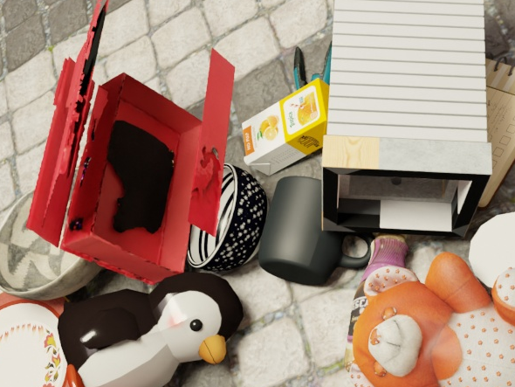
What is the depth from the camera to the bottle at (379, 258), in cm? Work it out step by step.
Edge pixels: (390, 234), (348, 369)
True span across the line of sight ≈ 14.1 cm
Apparent span = √((390 − 348)² + (369 − 234)²) = 141 px
Focal length ≈ 800 px
Depth = focal length × true span ÷ apparent span = 800 × 14.1 ÷ 141 = 80.0 cm
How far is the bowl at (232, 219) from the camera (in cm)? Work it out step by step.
Edge pixels: (248, 172), (195, 269)
True span across the line of sight ≈ 12.4 cm
Apparent span = √((248 − 195)² + (269 − 172)²) = 111 px
Depth = focal length × true span ÷ apparent span = 800 × 12.4 ÷ 111 = 89.4 cm
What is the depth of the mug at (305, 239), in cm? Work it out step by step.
Edge pixels: (258, 249), (370, 249)
True span across the line of sight ≈ 12.0 cm
Apparent span = 370 − 258 = 112 px
Depth = focal length × true span ÷ apparent span = 800 × 12.0 ÷ 112 = 85.7 cm
